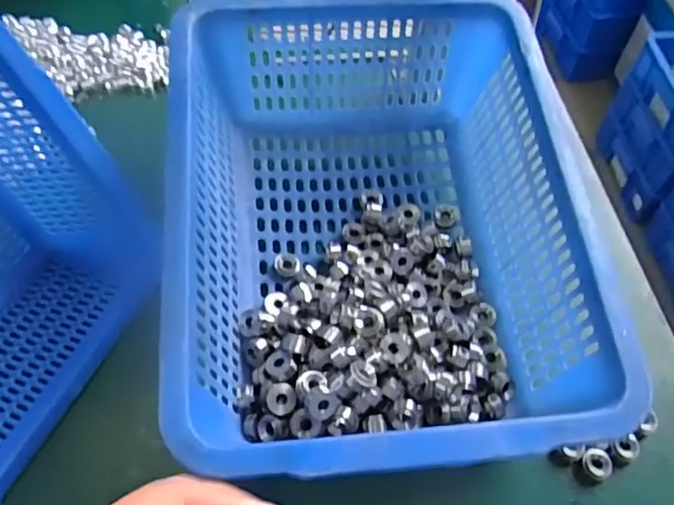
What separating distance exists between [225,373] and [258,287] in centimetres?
9.7

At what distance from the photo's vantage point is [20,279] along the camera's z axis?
48.8 cm

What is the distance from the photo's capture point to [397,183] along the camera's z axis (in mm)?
554

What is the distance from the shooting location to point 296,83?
538 millimetres

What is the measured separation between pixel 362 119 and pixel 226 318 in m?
0.24

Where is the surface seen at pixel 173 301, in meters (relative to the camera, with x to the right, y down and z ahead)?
(-0.094, 0.029, 0.363)

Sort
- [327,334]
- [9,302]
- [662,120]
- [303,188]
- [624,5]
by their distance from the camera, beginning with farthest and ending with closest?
[624,5]
[662,120]
[303,188]
[9,302]
[327,334]

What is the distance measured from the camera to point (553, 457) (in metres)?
0.43

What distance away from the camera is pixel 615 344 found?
360 millimetres

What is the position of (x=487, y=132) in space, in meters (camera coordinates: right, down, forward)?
(0.123, -0.097, 0.517)

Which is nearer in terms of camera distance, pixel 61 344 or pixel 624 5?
pixel 61 344

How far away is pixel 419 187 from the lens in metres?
0.55

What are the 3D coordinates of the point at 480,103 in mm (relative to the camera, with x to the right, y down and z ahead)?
(121, -125, 533)

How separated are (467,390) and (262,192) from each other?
238 millimetres

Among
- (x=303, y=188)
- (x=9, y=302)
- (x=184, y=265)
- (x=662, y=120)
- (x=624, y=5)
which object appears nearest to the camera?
(x=184, y=265)

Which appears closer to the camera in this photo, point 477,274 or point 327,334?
point 327,334

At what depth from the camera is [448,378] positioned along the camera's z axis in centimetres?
40.8

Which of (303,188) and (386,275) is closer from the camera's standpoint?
(386,275)

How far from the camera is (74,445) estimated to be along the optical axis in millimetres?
453

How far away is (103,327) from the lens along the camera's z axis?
46.4cm

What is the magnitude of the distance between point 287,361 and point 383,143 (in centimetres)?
23.7

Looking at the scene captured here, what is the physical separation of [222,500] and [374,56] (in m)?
0.39

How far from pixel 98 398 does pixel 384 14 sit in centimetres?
36.8
